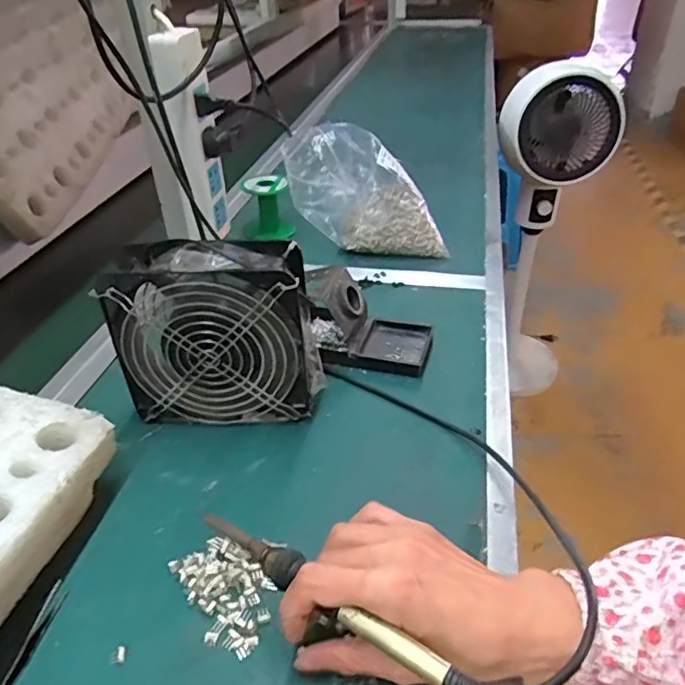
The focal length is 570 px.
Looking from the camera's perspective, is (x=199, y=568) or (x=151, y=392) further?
(x=151, y=392)

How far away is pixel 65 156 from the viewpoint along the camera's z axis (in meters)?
0.763

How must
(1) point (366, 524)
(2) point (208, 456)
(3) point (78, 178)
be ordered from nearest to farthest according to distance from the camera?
1. (1) point (366, 524)
2. (2) point (208, 456)
3. (3) point (78, 178)

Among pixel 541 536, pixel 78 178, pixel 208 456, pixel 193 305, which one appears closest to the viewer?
pixel 193 305

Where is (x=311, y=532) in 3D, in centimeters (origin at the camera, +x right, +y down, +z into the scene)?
(-2.3, 14.1, 42.6)

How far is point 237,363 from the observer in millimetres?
454

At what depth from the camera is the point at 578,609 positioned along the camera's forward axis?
30.2 centimetres

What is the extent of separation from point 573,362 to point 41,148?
5.042 ft

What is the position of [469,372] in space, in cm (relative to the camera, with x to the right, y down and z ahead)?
(12.0, 2.8, 54.5)

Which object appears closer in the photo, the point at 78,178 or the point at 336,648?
the point at 336,648

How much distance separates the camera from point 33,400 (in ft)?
1.372

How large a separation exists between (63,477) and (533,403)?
50.35 inches

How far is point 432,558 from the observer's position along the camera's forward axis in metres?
0.307

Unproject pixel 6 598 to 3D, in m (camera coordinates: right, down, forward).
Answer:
(-0.189, 0.144, 0.324)

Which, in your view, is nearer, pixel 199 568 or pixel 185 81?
pixel 199 568

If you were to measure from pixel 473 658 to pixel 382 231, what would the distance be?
50.9 centimetres

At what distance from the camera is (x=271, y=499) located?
441 millimetres

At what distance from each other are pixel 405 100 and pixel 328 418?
2.774 ft

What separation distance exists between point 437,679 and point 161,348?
0.982ft

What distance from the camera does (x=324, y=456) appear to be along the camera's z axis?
1.544ft

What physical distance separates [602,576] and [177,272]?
331 mm

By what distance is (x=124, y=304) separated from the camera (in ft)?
1.395

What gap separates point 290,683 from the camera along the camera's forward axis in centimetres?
32.6
